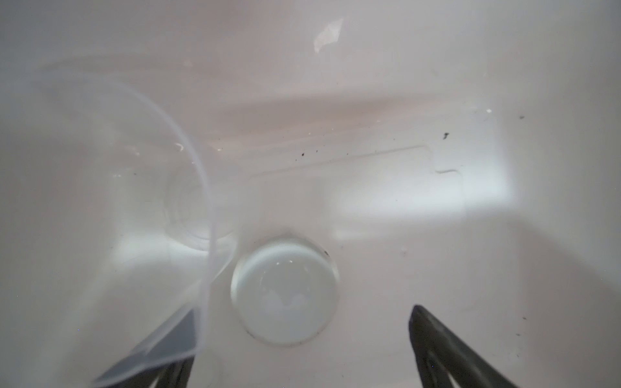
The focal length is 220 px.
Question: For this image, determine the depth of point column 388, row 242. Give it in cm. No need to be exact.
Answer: 15 cm

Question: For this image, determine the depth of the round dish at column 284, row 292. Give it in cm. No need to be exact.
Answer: 14 cm

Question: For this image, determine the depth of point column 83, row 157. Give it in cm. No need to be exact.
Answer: 15 cm

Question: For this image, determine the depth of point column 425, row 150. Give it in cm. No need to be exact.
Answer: 15 cm

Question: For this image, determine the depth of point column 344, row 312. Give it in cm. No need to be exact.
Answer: 16 cm

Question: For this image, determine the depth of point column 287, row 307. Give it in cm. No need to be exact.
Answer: 14 cm

